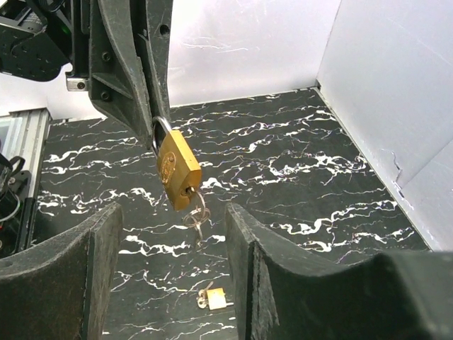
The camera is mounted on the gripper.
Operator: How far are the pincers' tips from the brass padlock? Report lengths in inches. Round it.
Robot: approx. 1 in
